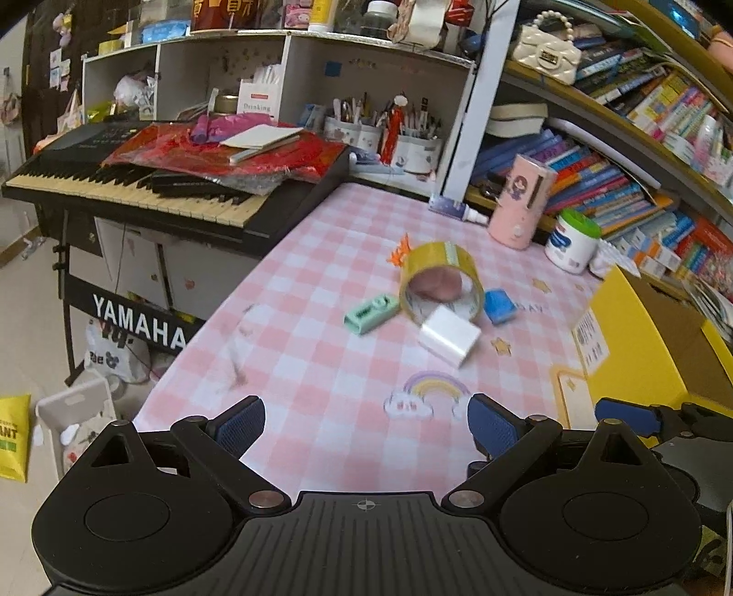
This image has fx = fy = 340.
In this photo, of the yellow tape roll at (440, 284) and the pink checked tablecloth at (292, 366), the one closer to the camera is the pink checked tablecloth.
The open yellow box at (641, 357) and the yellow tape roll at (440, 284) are 239 millimetres apart.
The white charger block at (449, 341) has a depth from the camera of 318 millimetres.
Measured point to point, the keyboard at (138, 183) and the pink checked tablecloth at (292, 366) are 483 millimetres apart.
